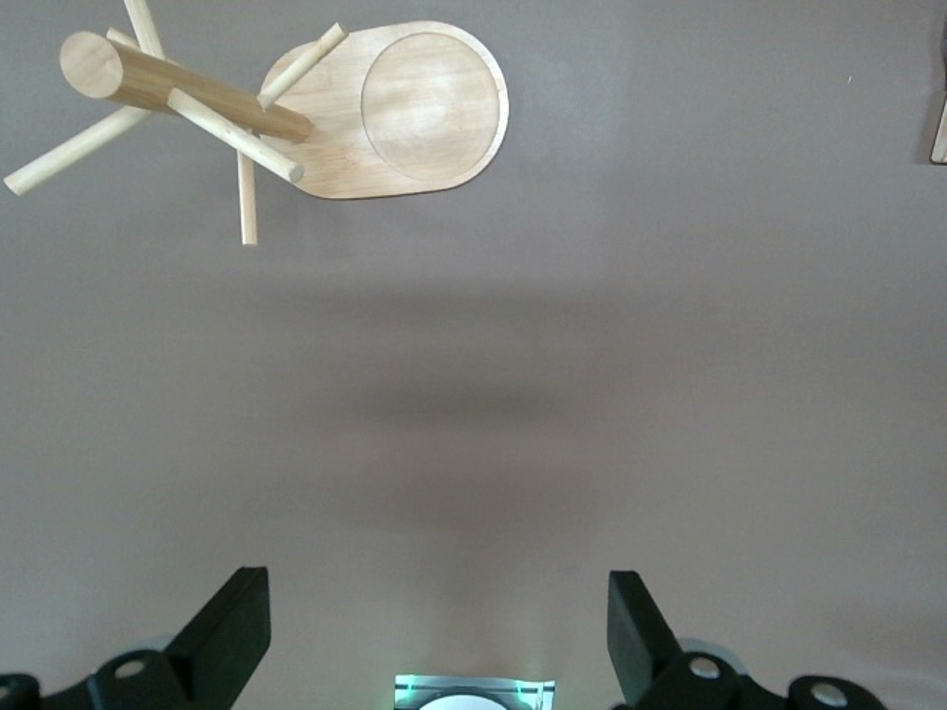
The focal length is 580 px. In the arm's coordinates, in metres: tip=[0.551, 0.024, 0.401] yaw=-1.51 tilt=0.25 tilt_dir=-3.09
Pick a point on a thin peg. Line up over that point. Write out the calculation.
Thin peg: pixel (185, 104)
Where the gripper would land: (467, 285)
Gap right in the image ≈ -0.128 m
Gap up in the image ≈ 0.141 m
Image right, in the arm's axes = (cos(yaw), sin(yaw)) = (cos(-1.51), sin(-1.51)) = (0.061, -0.998)
Image up, in the arm's axes = (-sin(yaw), cos(yaw)) = (0.998, 0.061)
Move = gap right × image right + gap up × image up = -0.128 × (0.061, -0.998) + 0.141 × (0.998, 0.061) = (0.133, 0.136) m
New position = tip + move = (0.551, 0.024) + (0.133, 0.136) = (0.684, 0.160) m
Distance to move = √(0.133² + 0.136²) = 0.190 m
Lined up to begin with (within 0.02 m)? 0.190 ≥ 0.02, so no
